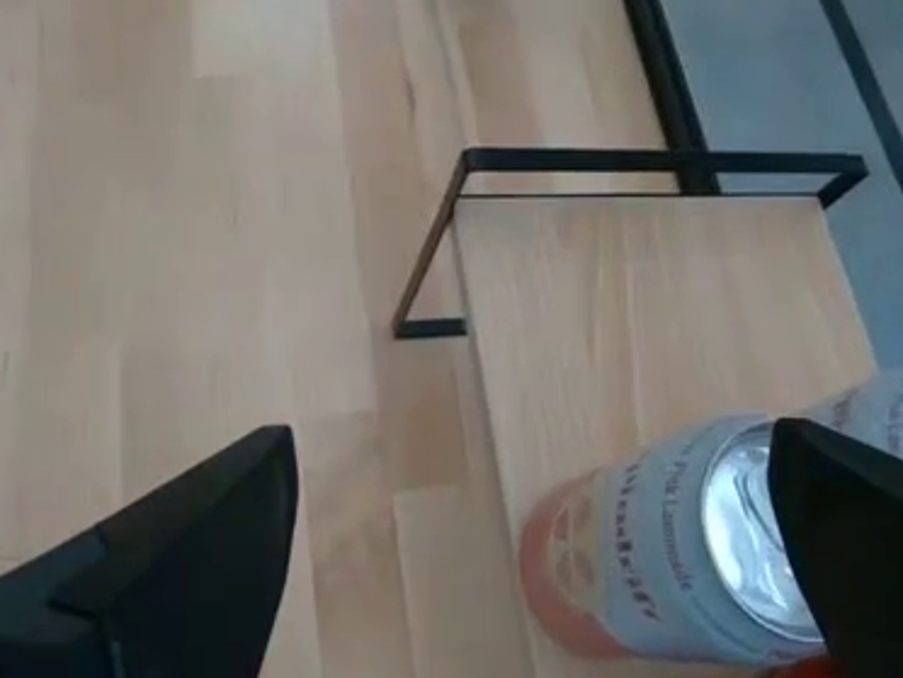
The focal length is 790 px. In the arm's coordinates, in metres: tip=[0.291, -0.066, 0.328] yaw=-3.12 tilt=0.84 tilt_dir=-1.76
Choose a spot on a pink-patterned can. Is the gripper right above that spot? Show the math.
Pink-patterned can: pixel (656, 572)
Where the gripper would land: (332, 657)
Offset right in the image ≈ 0.063 m
Offset up in the image ≈ 0.006 m
Image right, in the arm's axes = (cos(yaw), sin(yaw)) = (cos(-3.12), sin(-3.12)) = (-1.000, -0.022)
Image up, in the arm's axes = (-sin(yaw), cos(yaw)) = (0.022, -1.000)
Move = offset right · image right + offset up · image up = 0.063 · (-1.000, -0.022) + 0.006 · (0.022, -1.000) = (-0.063, -0.007) m
Goal = tip + move = (0.291, -0.066) + (-0.063, -0.007) = (0.228, -0.073) m
Length of the move = √((-0.063)² + (-0.007)²) = 0.063 m
Lined up (within 0.02 m)? 0.063 ≥ 0.02, so no
